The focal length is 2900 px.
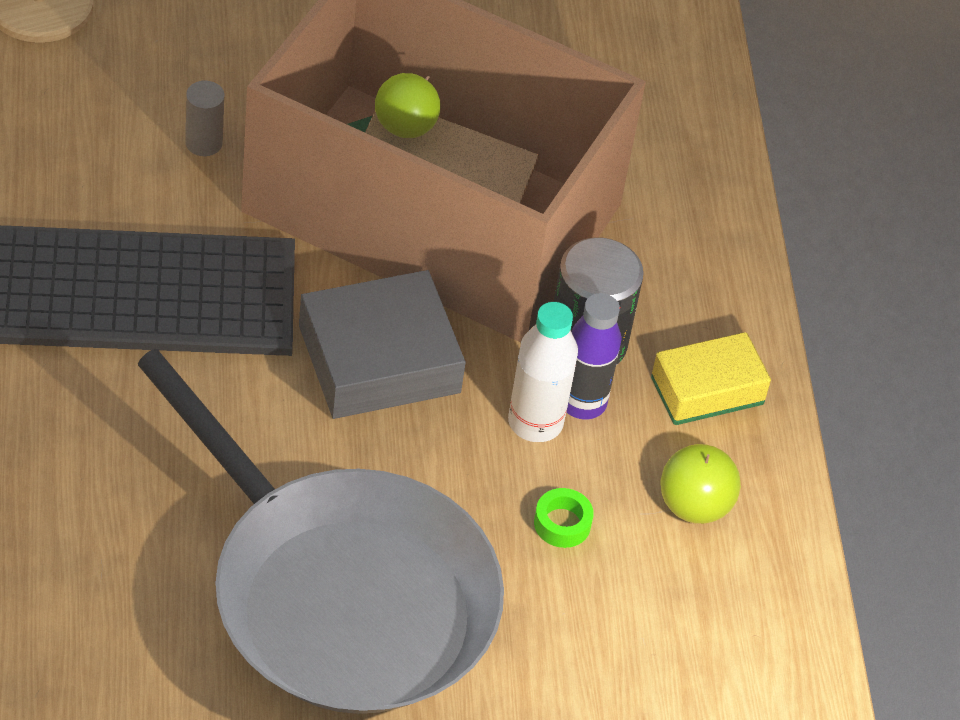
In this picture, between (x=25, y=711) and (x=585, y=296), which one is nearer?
(x=25, y=711)

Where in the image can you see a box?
(381, 344)

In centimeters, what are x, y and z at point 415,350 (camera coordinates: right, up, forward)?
(-5.7, 0.8, 256.2)

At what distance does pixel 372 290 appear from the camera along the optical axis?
2.600 metres

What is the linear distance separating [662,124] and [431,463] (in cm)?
47.8

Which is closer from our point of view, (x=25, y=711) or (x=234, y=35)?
(x=25, y=711)

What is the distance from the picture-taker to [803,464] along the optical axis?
2.584 m

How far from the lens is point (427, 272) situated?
2.619 meters

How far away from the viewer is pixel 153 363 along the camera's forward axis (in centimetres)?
249.3

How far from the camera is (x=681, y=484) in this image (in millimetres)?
2491

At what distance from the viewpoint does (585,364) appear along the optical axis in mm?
2532

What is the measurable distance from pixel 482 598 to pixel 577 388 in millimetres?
231

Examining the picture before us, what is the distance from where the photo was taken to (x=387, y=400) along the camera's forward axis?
2569mm

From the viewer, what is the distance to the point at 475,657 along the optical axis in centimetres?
237.7

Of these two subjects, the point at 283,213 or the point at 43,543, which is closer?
the point at 43,543

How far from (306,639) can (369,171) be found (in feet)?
1.418

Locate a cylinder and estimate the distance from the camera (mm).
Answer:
(204,118), 2700 mm

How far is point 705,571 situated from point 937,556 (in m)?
1.020

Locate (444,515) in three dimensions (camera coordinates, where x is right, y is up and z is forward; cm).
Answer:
(-3.0, -13.3, 247.2)
